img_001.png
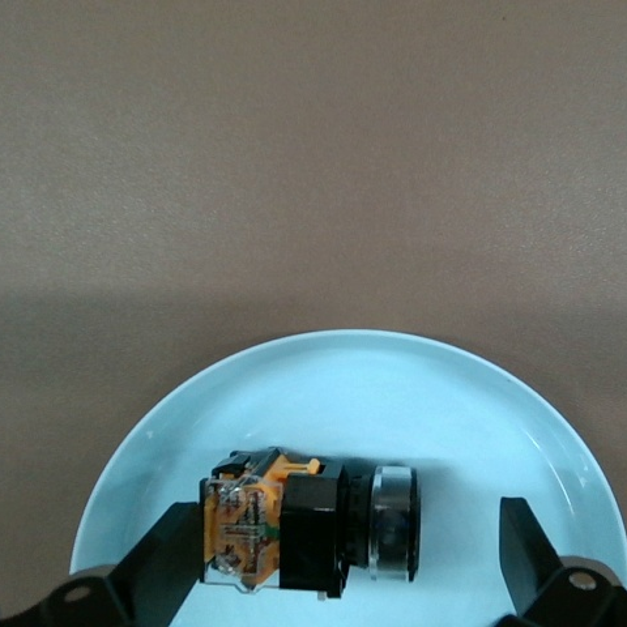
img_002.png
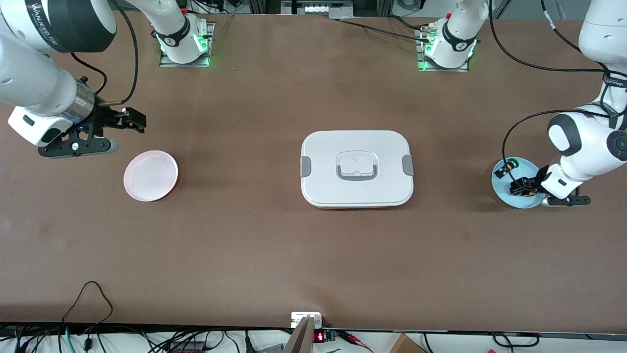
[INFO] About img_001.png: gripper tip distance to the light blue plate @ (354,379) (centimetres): 4.3
